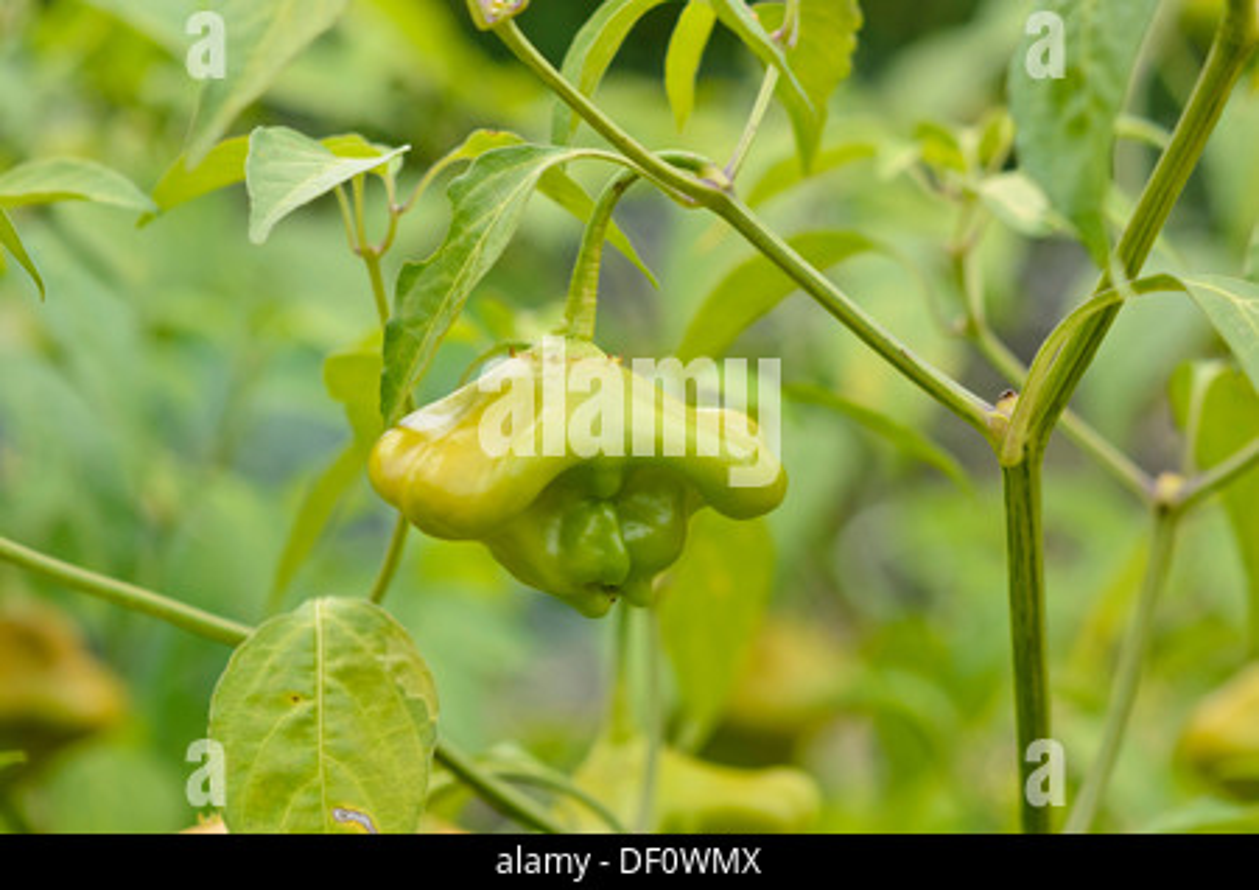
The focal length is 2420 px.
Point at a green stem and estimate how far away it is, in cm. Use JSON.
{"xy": [759, 239], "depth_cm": 35.3}
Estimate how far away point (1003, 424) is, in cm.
36.0
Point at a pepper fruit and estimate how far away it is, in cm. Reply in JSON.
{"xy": [574, 471], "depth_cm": 35.3}
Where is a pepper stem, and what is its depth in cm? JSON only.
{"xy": [591, 261], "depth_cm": 35.6}
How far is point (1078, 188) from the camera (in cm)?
29.8
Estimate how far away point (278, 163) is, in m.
0.34
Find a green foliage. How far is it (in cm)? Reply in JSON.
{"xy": [325, 723], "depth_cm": 35.9}
